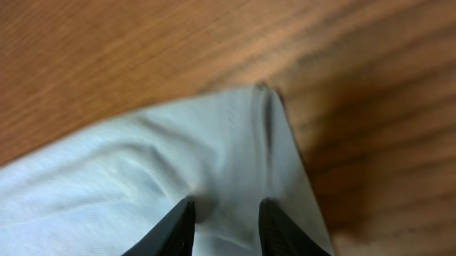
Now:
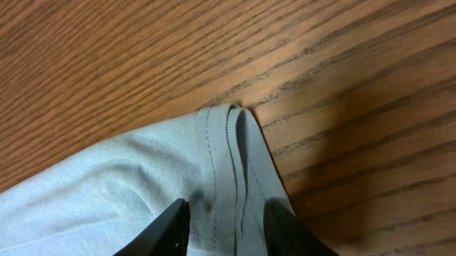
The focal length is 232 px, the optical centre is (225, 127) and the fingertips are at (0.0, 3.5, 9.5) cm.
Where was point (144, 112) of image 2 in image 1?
[150, 84]
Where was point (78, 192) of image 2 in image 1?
[83, 171]
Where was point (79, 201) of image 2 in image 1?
[84, 180]
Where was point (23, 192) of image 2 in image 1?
[23, 169]
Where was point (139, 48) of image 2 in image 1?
[144, 15]
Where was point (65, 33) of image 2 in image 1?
out of view
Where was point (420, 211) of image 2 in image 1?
[419, 195]
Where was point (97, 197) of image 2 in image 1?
[105, 177]
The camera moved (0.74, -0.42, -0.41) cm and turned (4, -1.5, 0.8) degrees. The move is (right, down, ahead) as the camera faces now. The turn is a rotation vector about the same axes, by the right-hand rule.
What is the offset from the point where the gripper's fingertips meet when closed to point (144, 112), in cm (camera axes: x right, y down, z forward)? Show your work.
Same point in image 1: (150, 84)
Lens distortion: small
With the camera's turn undone = (150, 84) rotated by (-4, 1.5, -0.8) degrees = (157, 102)
Parallax in x = 157 - 144 = 13 px
Pixels from centre = 157 - 225 = -68 px
Depth = (focal length × move right - pixels from centre × move ahead) / parallax = (232 × 0.74 - (-68) × (-0.41)) / 13 = (171.68 - 27.88) / 13 = 143.8 / 13 = 11.1 cm
Right of the camera = (x - centre x) × depth / focal length = (144 - 225) × 11.1 / 232 = -3.9 cm
Down from the camera = (y - centre y) × depth / focal length = (112 - 127) × 11.1 / 232 = -0.7 cm
From the fingertips = (right, down, depth) - fingertips = (-3.9, -0.7, 11.1) - (0.0, 3.5, 9.5) = (-3.9, -4.2, 1.6) cm
Between the fingers? no
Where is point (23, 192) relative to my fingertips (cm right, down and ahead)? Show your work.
Same point in image 1: (23, 169)
Lens distortion: small
With the camera's turn undone = (23, 169) rotated by (-4, 1.5, -0.8) degrees = (31, 188)
Parallax in x = 31 - 23 = 8 px, too small to triangulate
Estimated depth ≈ 15.1 cm
Right of the camera ≈ -13.4 cm
Down from the camera ≈ 4.3 cm
From the fingertips = (right, down, depth) - fingertips = (-13.4, 4.3, 15.1) - (0.0, 3.5, 9.5) = (-13.4, 0.8, 5.6) cm
Between the fingers? no
